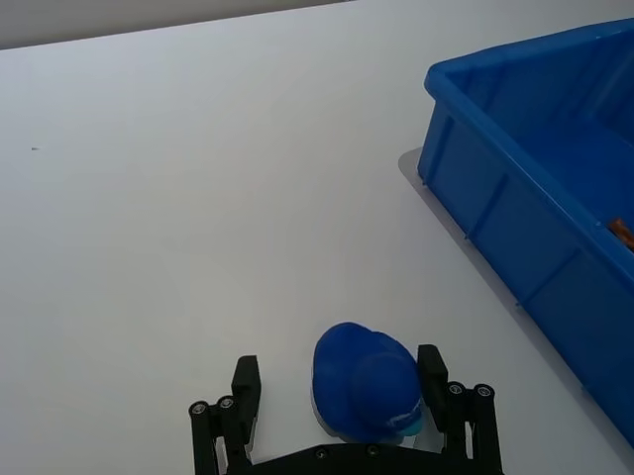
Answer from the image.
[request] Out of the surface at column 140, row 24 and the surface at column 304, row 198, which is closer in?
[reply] The surface at column 304, row 198.
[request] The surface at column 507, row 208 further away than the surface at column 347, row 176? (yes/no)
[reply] no
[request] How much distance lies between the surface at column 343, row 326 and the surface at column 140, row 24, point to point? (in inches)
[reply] Looks like 13.1 inches.
